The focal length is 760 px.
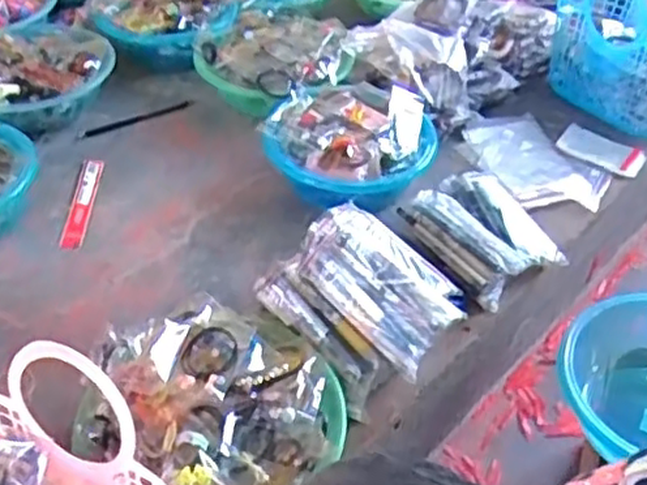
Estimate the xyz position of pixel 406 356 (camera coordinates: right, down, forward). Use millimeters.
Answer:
(83, 115, 765)

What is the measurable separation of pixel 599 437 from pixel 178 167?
670 millimetres

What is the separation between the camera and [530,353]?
1.11 m

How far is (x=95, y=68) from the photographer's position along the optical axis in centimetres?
117.6

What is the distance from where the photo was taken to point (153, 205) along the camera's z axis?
3.401 feet

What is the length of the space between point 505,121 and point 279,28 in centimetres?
38.4

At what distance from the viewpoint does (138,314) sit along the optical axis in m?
0.88

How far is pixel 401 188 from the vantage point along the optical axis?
96.7 centimetres

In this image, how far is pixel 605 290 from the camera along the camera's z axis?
1.16 meters

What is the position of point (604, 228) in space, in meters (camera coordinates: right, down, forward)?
(0.404, -0.020, 1.079)

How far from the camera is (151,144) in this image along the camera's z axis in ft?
3.71

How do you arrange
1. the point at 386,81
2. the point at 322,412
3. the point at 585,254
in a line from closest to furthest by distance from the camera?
the point at 322,412, the point at 585,254, the point at 386,81

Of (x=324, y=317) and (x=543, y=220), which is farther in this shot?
(x=543, y=220)

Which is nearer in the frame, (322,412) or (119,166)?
(322,412)

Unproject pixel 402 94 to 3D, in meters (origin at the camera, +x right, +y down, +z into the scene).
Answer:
(0.109, -0.205, 1.052)

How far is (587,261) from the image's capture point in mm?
1101

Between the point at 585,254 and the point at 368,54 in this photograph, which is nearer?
the point at 585,254

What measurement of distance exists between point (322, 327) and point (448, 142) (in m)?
0.49

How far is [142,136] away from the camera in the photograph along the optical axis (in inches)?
44.98

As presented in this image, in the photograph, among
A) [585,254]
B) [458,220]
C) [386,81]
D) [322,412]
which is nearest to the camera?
[322,412]

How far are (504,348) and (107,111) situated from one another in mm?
707

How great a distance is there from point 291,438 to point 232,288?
0.24 metres

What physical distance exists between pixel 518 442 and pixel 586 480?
2.126ft
